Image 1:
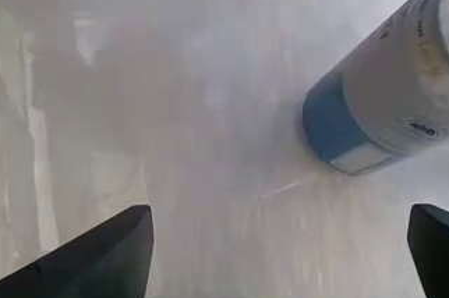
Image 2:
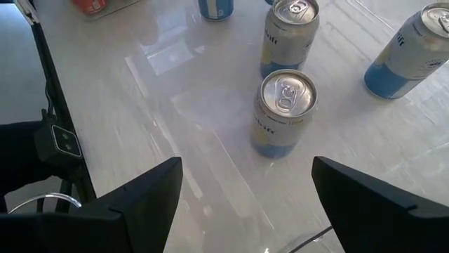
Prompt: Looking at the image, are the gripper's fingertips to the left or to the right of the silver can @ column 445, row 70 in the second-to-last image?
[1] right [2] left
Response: 2

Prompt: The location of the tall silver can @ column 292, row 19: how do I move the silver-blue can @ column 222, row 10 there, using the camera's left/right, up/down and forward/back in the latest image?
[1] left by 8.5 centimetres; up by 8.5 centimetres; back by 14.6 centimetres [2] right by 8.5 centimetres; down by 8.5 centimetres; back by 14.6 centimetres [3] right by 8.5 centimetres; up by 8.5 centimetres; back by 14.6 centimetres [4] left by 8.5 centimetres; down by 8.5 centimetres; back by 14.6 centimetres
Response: 2

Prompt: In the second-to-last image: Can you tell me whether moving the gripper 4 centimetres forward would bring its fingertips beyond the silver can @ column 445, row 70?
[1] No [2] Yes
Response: 1

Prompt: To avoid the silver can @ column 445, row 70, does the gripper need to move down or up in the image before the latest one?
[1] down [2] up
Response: 1

